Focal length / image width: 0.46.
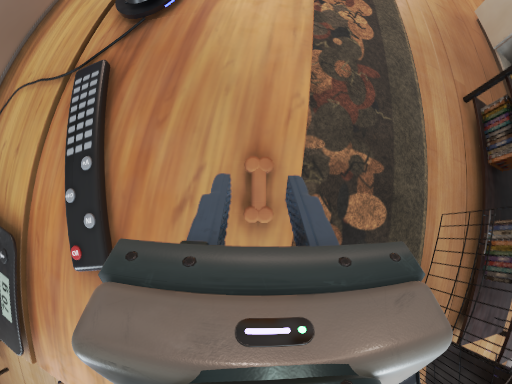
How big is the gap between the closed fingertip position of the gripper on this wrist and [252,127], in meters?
0.063

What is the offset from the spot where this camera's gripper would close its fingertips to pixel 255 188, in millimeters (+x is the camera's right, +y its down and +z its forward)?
(-2, 1, 18)

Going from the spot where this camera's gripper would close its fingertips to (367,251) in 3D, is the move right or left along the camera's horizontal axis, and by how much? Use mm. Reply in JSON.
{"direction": "right", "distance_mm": 38}

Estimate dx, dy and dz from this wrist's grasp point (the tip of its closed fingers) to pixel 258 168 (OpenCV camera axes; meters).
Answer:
(0.000, -0.015, 0.021)

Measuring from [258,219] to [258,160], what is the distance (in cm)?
4.7

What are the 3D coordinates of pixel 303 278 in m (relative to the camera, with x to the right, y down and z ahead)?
(0.014, 0.026, 0.065)

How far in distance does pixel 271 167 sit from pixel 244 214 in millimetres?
43

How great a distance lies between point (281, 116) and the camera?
0.201 meters

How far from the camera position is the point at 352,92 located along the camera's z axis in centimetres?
68.6

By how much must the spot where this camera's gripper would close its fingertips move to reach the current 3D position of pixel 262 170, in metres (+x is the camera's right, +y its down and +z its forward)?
(0.003, -0.013, 0.021)

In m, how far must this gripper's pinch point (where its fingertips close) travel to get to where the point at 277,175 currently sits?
0.035

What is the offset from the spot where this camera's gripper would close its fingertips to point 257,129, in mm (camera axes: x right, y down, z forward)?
(-1, -51, 35)

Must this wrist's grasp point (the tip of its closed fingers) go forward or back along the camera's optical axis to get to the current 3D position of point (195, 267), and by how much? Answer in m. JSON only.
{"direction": "back", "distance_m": 0.096}

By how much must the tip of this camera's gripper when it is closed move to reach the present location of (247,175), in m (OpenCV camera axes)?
(-0.009, -0.010, 0.029)

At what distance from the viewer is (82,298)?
171 millimetres

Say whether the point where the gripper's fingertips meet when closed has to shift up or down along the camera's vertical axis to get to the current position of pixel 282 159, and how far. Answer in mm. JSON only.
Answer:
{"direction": "up", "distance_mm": 24}

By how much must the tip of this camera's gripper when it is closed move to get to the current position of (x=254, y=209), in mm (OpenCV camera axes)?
(-3, 17, 16)

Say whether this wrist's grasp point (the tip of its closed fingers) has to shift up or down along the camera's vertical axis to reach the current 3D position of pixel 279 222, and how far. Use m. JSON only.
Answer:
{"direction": "down", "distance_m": 0.028}

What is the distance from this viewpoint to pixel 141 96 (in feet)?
0.658
